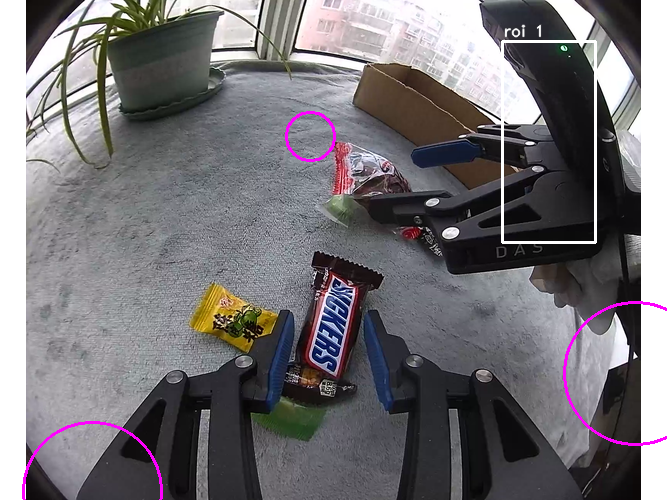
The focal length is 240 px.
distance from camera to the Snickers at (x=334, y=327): 11.2cm
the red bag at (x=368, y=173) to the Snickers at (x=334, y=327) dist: 9.6cm
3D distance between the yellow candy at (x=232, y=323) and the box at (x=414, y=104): 27.3cm
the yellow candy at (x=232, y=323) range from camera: 11.1cm
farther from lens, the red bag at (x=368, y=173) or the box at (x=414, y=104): The box
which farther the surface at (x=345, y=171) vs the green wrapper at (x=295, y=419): The surface at (x=345, y=171)
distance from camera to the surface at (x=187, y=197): 14.7cm
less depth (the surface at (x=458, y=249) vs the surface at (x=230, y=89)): The surface at (x=458, y=249)
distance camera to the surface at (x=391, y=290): 15.2cm
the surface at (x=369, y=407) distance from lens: 11.2cm
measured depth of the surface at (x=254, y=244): 14.3cm
